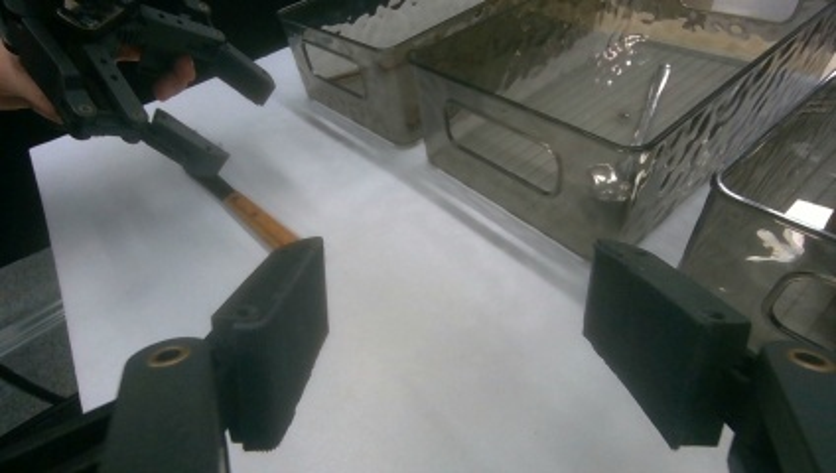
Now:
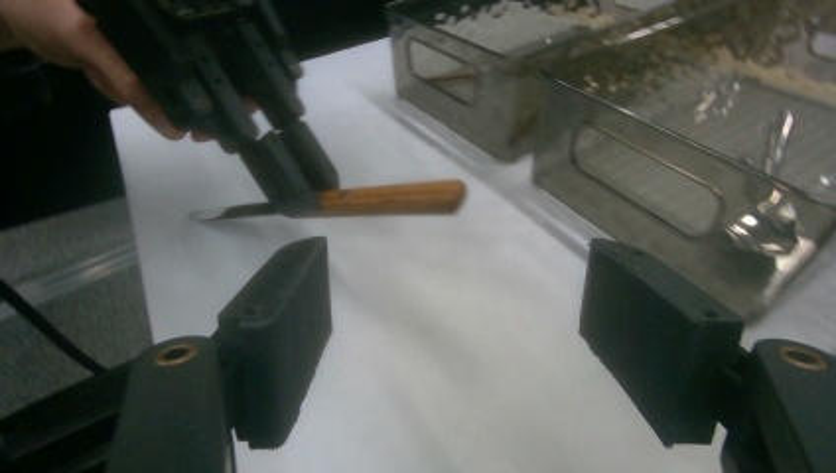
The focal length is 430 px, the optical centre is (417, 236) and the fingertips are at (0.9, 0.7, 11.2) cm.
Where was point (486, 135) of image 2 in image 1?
[383, 124]
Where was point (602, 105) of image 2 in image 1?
[458, 83]
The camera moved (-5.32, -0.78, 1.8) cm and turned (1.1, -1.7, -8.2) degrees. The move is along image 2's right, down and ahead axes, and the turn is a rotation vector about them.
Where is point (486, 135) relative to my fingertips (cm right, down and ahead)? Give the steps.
Match in image 1: (383, 124)
Lens distortion: small
Without the rotation = (383, 124) rotated by (-1.1, 1.7, 8.2) degrees = (412, 130)
Shift in x = 412 - 486 = -74 px
Pixels from centre = 412 - 417 = -5 px
Depth = (focal length * move right - pixels from centre * move ahead) / shift = (430 * (-5.32) - (-5) * 1.8) / (-74) = (-2287.6 - (-9)) / (-74) = -2278.6 / (-74) = 30.8 cm
Right of the camera = (x - centre x) * depth / focal length = (486 - 417) * 30.8 / 430 = 4.9 cm
Down from the camera = (y - centre y) * depth / focal length = (135 - 236) * 30.8 / 430 = -7.2 cm
From the fingertips = (right, down, depth) - fingertips = (4.9, -7.2, 30.8) - (0.9, 0.7, 11.2) = (4.0, -7.9, 19.6) cm
Between the fingers? no
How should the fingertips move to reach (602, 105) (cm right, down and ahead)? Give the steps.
Match in image 1: (458, 83)
Lens distortion: small
Without the rotation = (458, 83) rotated by (-1.1, 1.7, 8.2) degrees = (491, 100)
Shift in x = 491 - 602 = -111 px
Pixels from centre = 491 - 417 = 74 px
Depth = (focal length * move right - pixels from centre * move ahead) / shift = (430 * (-5.32) - 74 * 1.8) / (-111) = (-2287.6 - 133.2) / (-111) = -2420.8 / (-111) = 21.8 cm
Right of the camera = (x - centre x) * depth / focal length = (602 - 417) * 21.8 / 430 = 9.4 cm
Down from the camera = (y - centre y) * depth / focal length = (105 - 236) * 21.8 / 430 = -6.6 cm
From the fingertips = (right, down, depth) - fingertips = (9.4, -6.6, 21.8) - (0.9, 0.7, 11.2) = (8.5, -7.3, 10.6) cm
Between the fingers? no
